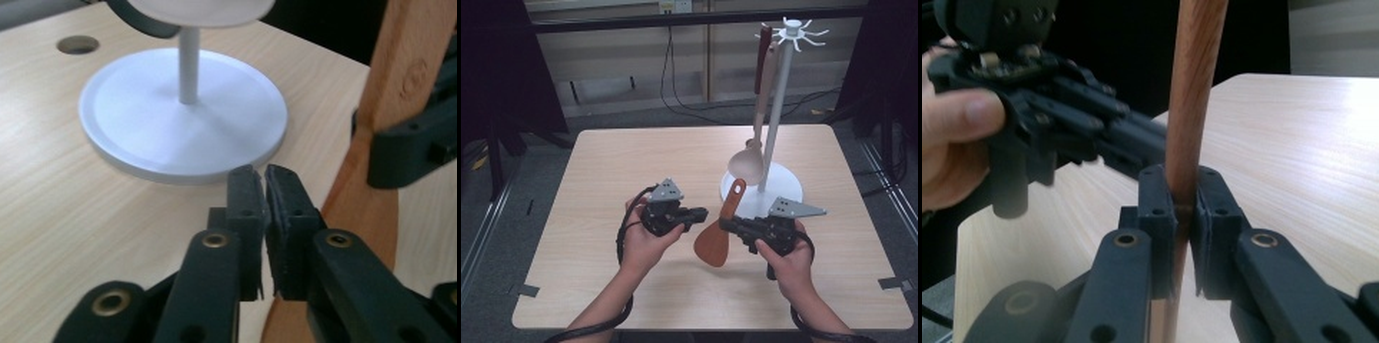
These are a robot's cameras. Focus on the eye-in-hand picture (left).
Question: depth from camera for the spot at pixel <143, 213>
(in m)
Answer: Around 0.234 metres

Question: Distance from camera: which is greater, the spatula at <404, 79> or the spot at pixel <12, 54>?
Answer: The spot at pixel <12, 54>

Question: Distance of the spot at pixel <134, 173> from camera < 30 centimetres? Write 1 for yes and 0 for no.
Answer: 1

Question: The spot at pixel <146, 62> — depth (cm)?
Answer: Around 35.0 centimetres

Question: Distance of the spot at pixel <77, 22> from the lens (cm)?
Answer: Around 41.5 centimetres

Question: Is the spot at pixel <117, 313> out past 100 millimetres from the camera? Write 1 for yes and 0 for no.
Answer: 0

